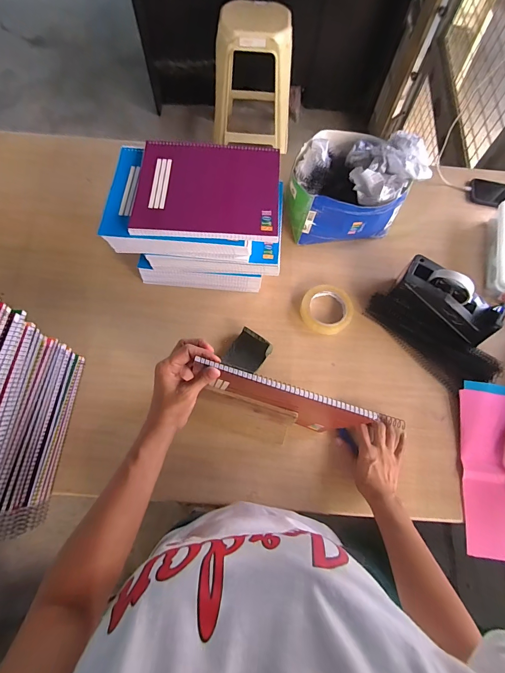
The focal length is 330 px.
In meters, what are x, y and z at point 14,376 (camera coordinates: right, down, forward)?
(-0.323, 0.055, 0.450)

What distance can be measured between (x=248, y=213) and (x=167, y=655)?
55.0cm

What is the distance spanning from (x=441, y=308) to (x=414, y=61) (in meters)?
1.76

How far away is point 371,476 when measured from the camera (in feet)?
1.81

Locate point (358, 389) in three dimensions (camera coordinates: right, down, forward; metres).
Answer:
(0.212, 0.105, 0.662)

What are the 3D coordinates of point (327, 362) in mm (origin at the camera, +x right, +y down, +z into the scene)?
(155, 53, 679)

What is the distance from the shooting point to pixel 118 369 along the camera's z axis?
67.9cm

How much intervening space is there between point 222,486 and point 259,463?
7.8cm

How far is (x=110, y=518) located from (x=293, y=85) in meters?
2.79

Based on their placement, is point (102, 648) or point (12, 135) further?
point (12, 135)

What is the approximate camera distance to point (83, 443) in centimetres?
62.0

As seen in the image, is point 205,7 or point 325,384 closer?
point 325,384

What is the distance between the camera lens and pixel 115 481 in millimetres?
393

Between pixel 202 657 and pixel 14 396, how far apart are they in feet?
1.32

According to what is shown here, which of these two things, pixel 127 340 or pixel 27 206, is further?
pixel 27 206

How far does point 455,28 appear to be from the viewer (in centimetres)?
140.6

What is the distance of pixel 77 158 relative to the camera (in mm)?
865

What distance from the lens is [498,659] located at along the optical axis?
224 millimetres

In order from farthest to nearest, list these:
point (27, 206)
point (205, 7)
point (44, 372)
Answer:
1. point (205, 7)
2. point (27, 206)
3. point (44, 372)

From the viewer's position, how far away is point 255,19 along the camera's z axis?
1.72 m

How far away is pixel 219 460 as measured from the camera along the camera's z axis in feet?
1.98

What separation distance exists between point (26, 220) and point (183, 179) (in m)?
0.47

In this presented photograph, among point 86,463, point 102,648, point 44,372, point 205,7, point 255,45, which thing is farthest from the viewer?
point 205,7
